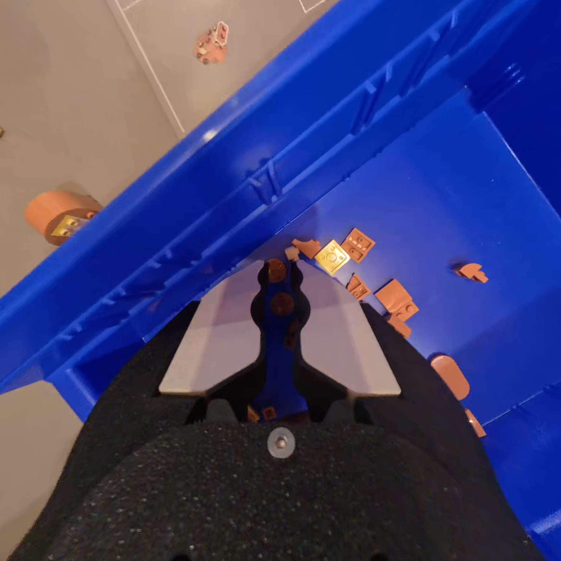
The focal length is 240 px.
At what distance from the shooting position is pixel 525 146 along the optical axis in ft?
0.437

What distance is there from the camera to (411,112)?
11.9 centimetres

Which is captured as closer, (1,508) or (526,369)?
(526,369)

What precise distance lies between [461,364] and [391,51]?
171 mm

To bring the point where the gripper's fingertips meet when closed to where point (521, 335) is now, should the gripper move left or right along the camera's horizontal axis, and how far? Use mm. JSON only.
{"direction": "right", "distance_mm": 152}

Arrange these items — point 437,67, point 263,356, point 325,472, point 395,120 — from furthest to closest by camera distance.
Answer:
point 395,120 → point 437,67 → point 263,356 → point 325,472

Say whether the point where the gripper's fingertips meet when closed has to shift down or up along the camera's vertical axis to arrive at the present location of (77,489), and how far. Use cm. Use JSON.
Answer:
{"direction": "down", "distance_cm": 5.0}

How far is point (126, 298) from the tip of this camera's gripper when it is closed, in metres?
0.081

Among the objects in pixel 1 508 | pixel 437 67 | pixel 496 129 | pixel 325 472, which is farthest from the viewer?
pixel 1 508

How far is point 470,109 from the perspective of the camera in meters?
0.140

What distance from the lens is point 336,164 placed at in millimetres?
115

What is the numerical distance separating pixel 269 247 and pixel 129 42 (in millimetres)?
158

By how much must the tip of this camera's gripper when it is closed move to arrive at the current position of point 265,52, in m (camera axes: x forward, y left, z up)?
(0.002, 0.009, 0.132)

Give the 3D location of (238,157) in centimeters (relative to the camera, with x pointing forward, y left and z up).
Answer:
(6.6, 1.2, 3.5)

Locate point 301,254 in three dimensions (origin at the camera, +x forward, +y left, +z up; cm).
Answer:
(15.5, -1.4, 1.7)

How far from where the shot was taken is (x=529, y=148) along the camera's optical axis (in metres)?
0.132

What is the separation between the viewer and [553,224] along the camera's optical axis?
14.1 cm

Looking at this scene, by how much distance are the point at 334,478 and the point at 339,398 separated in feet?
0.071

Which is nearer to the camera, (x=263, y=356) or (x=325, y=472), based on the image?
(x=325, y=472)

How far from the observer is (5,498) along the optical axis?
19.4cm

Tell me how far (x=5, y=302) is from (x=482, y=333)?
0.730 ft

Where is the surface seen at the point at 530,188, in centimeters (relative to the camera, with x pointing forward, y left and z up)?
(14.1, -15.0, 5.5)

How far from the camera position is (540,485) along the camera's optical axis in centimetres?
11.9

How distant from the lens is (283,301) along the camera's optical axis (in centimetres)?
15.5

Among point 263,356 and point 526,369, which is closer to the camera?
point 263,356

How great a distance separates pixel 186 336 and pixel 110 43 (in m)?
0.206

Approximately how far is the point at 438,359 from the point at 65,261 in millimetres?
189
